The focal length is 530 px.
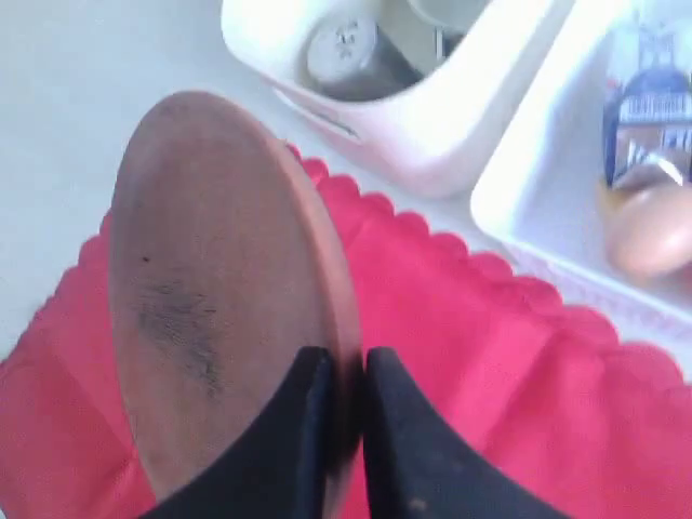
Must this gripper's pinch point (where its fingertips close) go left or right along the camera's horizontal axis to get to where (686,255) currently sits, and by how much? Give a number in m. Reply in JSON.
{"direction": "right", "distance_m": 0.172}

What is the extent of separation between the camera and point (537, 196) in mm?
366

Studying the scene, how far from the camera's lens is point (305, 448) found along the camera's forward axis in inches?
3.19

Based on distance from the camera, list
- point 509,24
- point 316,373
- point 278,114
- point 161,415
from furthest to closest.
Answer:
point 278,114 > point 509,24 > point 161,415 > point 316,373

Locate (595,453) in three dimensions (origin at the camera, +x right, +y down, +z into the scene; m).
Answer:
(0.146, 0.125, 0.312)

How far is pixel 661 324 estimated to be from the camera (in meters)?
0.300

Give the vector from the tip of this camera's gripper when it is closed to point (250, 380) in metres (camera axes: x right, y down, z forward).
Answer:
(-0.028, 0.007, 0.032)

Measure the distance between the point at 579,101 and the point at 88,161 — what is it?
0.503 metres

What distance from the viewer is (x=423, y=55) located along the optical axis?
1.444 feet

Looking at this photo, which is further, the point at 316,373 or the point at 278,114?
the point at 278,114

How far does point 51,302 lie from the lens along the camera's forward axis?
533mm

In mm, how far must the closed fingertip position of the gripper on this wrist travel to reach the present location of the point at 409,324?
265

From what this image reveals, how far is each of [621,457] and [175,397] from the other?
0.835ft

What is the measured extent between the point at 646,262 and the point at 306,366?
9.12 inches

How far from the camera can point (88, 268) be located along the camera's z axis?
530 mm

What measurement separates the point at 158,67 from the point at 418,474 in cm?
61.8

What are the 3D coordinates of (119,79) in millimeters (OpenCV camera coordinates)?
(-261, -185, 626)

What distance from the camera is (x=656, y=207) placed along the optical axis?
0.902ft

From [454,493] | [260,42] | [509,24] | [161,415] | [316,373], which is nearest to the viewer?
[454,493]

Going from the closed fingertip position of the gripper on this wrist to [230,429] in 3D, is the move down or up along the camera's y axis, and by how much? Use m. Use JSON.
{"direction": "down", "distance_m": 0.024}

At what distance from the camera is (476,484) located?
68 mm

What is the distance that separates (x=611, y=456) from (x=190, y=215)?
0.277 m

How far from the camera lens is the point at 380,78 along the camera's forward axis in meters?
0.390

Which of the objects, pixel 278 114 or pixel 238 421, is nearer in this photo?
pixel 238 421

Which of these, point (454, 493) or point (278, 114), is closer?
point (454, 493)

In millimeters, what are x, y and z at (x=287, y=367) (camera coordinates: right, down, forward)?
(-14, 33, 136)

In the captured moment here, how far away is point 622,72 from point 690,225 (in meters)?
0.102
